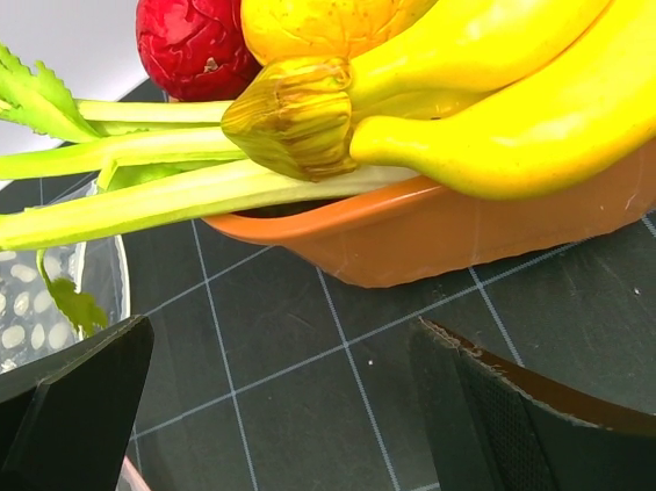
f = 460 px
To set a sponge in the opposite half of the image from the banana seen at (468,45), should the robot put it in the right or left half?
Left.
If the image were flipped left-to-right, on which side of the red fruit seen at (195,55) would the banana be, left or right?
Left.
